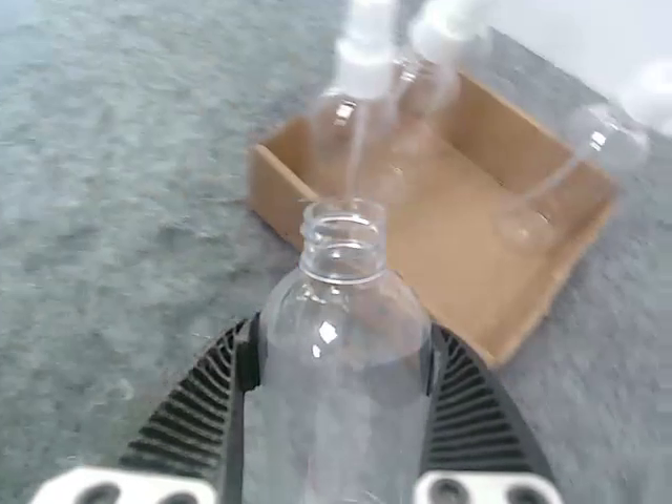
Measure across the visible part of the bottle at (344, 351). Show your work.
True span ≈ 4.4 cm
Edge pixels: (260, 351), (431, 351)
Span in pixels = 431 - 260 = 171 px
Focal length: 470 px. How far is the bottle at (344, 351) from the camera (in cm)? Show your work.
Depth = focal length · true span / span in pixels = 470 · 4.4 / 171 = 12.1 cm
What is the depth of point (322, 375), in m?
0.116
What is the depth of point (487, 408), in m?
0.096
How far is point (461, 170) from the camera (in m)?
0.358
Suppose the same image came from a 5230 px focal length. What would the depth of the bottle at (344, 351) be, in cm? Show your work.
Depth = focal length · true span / span in pixels = 5230 · 4.4 / 171 = 134.6 cm
